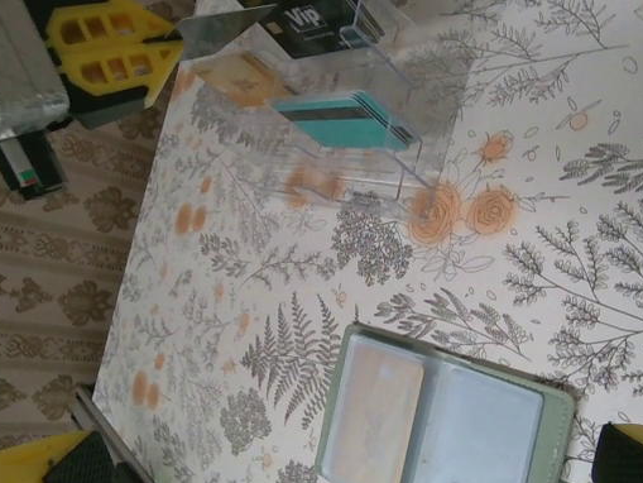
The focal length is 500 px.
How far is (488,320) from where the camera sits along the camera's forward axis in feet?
0.869

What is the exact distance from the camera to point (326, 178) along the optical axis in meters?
0.400

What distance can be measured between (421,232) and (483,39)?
5.03 inches

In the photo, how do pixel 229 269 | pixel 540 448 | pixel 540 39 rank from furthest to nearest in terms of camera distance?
1. pixel 229 269
2. pixel 540 39
3. pixel 540 448

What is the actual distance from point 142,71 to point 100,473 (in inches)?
8.12

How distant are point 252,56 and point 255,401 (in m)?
0.265

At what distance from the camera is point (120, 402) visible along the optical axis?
2.001 feet

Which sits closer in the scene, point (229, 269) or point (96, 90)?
point (96, 90)

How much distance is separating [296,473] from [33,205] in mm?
535

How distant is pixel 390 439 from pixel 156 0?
71.5 cm

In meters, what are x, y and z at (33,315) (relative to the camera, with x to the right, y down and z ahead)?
(-0.396, 0.102, 0.691)

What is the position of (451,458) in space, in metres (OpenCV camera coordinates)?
(0.070, 0.116, 0.256)

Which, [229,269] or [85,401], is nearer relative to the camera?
[229,269]

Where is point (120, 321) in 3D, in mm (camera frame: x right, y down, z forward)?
(-267, 107, 666)

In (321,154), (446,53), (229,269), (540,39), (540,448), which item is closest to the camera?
(540,448)

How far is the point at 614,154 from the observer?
0.767 ft

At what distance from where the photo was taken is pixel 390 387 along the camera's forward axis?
0.286 metres

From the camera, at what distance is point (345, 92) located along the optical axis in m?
0.281

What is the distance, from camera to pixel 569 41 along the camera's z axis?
266mm

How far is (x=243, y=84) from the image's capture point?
37.3 centimetres

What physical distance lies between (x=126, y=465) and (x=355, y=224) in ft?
1.310

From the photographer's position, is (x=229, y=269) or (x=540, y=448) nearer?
(x=540, y=448)

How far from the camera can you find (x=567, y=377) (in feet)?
0.743
